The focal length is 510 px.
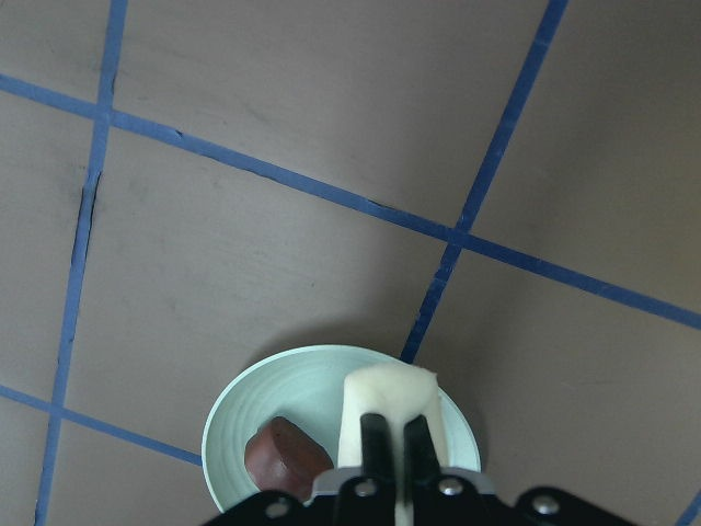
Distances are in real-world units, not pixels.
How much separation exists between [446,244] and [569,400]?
142mm

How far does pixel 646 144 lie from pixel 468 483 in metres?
0.261

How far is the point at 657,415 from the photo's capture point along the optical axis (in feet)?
1.144

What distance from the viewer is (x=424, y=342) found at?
1.147 feet

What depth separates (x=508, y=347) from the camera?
34.4cm

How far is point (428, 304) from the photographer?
0.341 meters

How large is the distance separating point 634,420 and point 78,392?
16.18 inches

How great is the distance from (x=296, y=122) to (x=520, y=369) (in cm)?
22.2

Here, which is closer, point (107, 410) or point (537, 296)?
point (537, 296)

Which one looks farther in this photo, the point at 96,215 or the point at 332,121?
the point at 96,215

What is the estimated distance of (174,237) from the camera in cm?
34.3

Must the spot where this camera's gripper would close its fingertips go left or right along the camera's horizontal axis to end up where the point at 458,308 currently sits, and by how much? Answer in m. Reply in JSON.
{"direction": "right", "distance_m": 0.057}

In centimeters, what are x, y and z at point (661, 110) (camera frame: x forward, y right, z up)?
(28.9, 17.5, 8.7)

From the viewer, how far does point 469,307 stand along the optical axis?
33.8 centimetres

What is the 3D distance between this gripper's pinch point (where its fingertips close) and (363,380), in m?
0.027

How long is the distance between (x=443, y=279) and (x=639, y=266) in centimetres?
12.2

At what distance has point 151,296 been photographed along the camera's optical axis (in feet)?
1.179

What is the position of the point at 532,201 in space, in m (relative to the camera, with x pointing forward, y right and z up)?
(0.312, 0.109, 0.038)

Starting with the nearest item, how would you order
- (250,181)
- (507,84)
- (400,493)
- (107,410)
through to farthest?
(400,493) → (507,84) → (250,181) → (107,410)

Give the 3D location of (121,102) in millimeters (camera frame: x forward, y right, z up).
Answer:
(319, -148, 101)

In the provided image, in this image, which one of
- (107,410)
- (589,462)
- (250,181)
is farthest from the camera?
(107,410)

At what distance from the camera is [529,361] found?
34.6cm

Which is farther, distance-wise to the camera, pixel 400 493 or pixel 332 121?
pixel 332 121

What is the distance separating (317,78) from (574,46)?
0.147m

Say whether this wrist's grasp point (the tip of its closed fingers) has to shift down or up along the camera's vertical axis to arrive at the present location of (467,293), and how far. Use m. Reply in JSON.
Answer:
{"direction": "up", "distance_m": 0.038}

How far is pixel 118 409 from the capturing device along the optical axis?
1.288 feet

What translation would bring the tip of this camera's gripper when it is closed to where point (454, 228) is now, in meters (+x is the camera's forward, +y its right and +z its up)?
(0.162, 0.051, 0.080)
